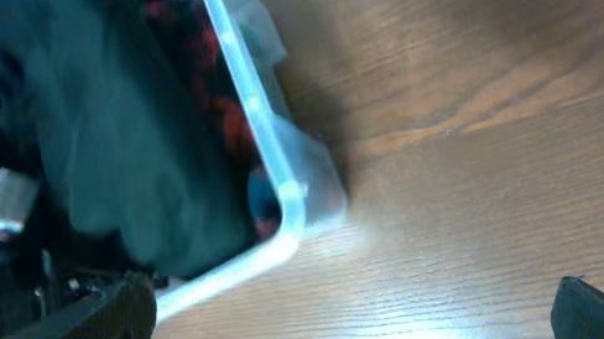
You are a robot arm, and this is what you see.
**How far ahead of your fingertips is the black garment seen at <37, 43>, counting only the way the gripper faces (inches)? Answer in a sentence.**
Depth-wise, along the approach, the black garment seen at <37, 43> lies in front of the fingers by 7.8 in.

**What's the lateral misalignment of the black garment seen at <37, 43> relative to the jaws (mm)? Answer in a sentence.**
Measured sideways from the fingers, the position of the black garment seen at <37, 43> is 210 mm left.

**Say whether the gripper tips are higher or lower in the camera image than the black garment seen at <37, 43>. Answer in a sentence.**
In the camera image, the gripper tips appear lower than the black garment seen at <37, 43>.

